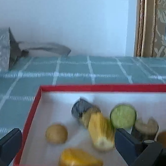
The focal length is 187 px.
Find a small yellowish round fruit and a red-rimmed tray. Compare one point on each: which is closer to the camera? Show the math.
Small yellowish round fruit: at (56, 133), depth ≈ 23.2 cm
Red-rimmed tray: at (120, 88), depth ≈ 33.6 cm
Compare the depths: 23.2 < 33.6
Closer to the camera: small yellowish round fruit
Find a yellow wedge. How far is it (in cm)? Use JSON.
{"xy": [79, 160], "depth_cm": 18.2}
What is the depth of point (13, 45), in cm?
49.5
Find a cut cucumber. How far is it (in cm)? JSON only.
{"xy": [123, 116], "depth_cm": 22.1}
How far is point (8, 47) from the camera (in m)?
0.464
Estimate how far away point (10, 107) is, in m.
0.329
